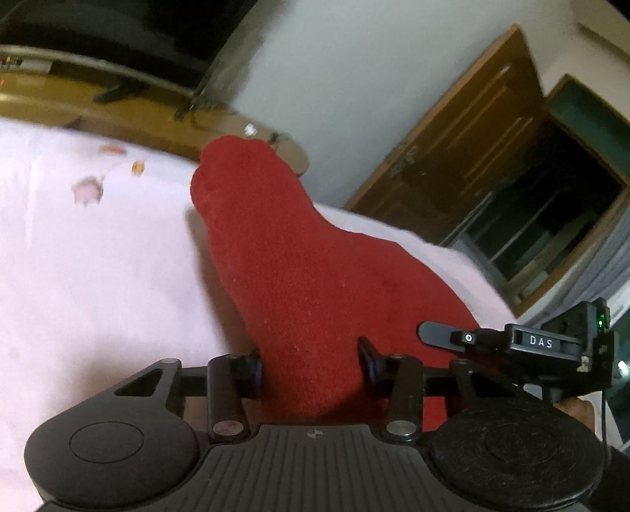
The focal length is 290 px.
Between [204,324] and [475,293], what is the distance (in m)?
0.757

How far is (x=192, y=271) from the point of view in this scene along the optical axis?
0.626 ft

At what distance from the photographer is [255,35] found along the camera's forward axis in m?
0.590

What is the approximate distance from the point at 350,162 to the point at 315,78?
46.0cm

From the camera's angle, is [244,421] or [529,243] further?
[529,243]

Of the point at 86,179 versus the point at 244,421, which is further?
the point at 86,179

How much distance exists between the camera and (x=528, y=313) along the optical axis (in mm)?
1387

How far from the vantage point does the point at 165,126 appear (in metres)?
0.500

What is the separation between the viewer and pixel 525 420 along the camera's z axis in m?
0.054

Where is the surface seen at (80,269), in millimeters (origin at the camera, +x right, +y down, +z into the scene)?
(-135, -3, 129)

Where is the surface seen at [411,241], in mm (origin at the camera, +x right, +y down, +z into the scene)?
(216, -74, 653)

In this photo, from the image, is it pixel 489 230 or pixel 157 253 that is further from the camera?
pixel 489 230

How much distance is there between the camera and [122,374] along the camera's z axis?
11.4 cm

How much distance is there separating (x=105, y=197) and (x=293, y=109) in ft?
3.166

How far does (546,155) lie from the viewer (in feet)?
7.497

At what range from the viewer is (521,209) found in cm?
279.2

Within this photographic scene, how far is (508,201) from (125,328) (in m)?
3.750

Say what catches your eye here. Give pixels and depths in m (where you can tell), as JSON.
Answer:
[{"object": "pale pink sheet", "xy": [91, 256], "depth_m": 0.139}, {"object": "red fleece garment", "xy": [299, 284]}, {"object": "wooden door", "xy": [473, 130], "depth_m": 1.243}]
